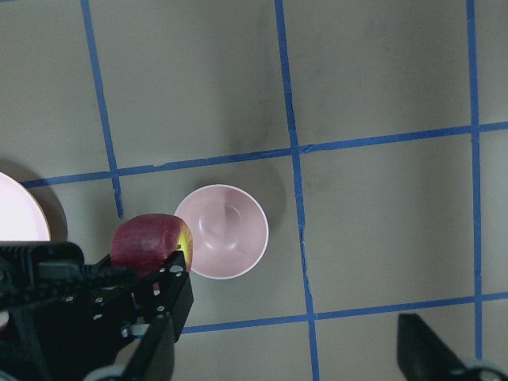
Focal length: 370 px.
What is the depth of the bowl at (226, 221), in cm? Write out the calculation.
True span ~ 12.0 cm
Edge pixels: (211, 185), (238, 276)
Span in the image = sqrt((238 - 211)**2 + (276 - 185)**2) = 95 px
Depth = focal length * true span / span in the image = 370 * 12.0 / 95 = 46.7 cm
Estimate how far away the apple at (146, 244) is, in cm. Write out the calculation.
True span ~ 7.3 cm
Edge pixels: (111, 249), (191, 239)
Span in the image = sqrt((191 - 111)**2 + (249 - 239)**2) = 81 px
Depth = focal length * true span / span in the image = 370 * 7.3 / 81 = 33.3 cm
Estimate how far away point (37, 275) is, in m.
0.213
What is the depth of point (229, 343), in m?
0.531
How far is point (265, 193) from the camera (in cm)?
49.5
